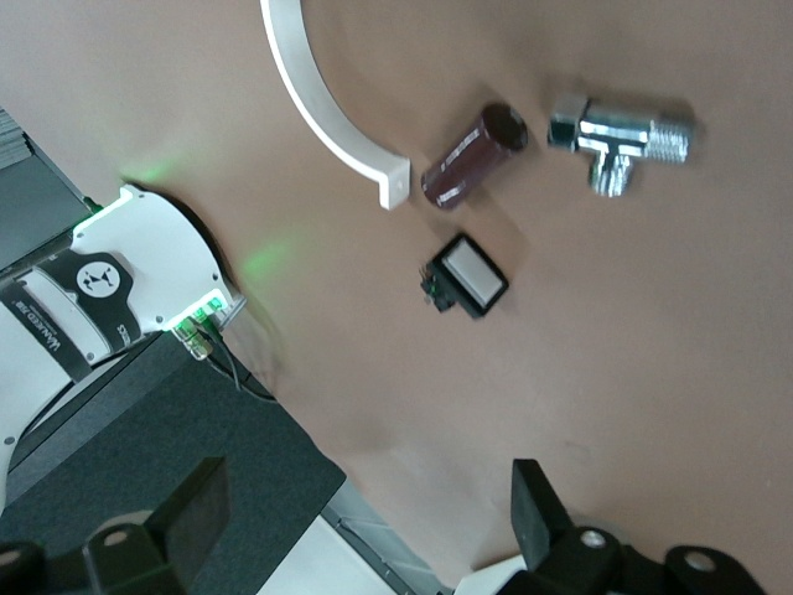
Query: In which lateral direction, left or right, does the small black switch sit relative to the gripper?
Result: Right.
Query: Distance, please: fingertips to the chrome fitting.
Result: 175 millimetres.
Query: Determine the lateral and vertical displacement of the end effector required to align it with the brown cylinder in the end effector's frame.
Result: Right: 47 millimetres, up: 130 millimetres.
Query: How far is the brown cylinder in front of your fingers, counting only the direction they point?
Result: 91 millimetres.
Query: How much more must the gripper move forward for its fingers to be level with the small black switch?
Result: 149 millimetres.
